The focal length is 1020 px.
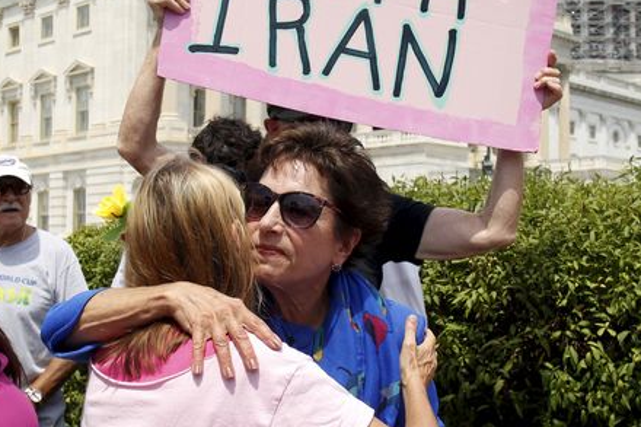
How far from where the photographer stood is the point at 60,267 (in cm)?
448

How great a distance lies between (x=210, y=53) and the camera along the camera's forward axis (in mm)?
2914

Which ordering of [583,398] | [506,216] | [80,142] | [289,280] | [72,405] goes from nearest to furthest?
[289,280], [506,216], [583,398], [72,405], [80,142]

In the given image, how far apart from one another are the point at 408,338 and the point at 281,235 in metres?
0.38

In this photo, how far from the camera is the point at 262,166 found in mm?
2525

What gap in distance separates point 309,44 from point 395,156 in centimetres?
3747

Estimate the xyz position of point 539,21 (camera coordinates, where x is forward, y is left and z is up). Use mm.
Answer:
(2965, -630, 553)

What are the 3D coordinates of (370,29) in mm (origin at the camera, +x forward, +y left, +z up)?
(2972, -145, 533)

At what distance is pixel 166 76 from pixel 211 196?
1.01 metres

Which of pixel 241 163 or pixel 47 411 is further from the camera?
pixel 47 411

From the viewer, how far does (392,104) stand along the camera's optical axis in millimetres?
2936

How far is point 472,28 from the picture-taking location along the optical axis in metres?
2.97

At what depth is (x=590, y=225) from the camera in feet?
11.8

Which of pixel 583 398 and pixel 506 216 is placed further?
pixel 583 398

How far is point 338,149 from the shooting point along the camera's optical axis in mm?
2485

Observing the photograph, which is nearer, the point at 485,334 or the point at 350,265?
the point at 350,265

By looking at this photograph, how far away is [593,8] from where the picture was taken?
80402 millimetres

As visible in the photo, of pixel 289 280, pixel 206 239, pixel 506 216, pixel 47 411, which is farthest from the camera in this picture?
pixel 47 411

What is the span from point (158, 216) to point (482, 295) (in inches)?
72.5

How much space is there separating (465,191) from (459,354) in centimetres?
119

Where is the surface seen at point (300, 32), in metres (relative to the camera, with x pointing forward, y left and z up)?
(2.94, 0.06, 0.52)

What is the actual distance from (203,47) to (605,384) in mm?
1674

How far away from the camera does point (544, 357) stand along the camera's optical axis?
138 inches
